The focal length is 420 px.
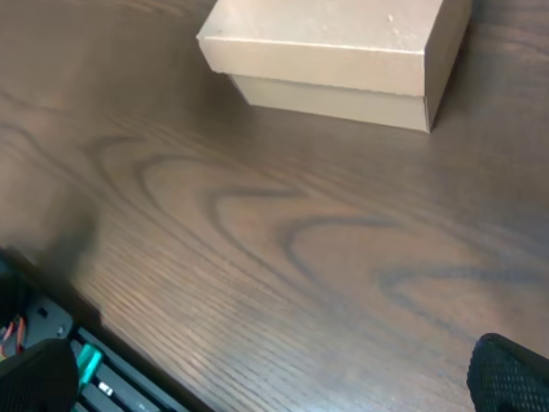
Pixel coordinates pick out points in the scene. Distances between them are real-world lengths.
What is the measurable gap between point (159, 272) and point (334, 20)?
0.280 m

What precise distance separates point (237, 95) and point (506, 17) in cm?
27.2

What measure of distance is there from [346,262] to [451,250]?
3.22 inches

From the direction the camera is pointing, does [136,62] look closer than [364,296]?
No

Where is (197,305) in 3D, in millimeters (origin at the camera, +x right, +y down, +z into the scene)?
(-71, 92, 387)

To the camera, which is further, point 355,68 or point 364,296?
point 364,296

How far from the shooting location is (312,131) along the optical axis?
41.6cm

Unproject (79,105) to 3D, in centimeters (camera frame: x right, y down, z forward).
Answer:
(-26.9, -13.8, 57.6)

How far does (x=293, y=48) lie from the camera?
1.075ft

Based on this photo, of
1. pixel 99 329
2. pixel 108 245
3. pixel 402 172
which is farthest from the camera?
pixel 108 245

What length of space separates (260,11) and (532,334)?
12.59 inches

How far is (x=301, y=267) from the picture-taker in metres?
0.365

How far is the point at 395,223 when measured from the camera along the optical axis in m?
0.349

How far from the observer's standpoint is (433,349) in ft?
0.993

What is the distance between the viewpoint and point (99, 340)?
39.8 cm

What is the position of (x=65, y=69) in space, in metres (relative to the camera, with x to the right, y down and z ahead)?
(-0.314, -0.205, 0.626)

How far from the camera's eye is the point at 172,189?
1.489 ft

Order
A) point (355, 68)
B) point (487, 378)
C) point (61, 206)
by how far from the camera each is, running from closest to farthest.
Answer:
point (487, 378), point (355, 68), point (61, 206)

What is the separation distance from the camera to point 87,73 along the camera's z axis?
59.9 cm

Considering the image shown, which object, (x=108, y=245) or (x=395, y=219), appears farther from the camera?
(x=108, y=245)

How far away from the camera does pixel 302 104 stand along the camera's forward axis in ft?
1.351

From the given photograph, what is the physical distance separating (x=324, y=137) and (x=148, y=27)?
0.341 m

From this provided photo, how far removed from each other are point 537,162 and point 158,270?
1.141 ft
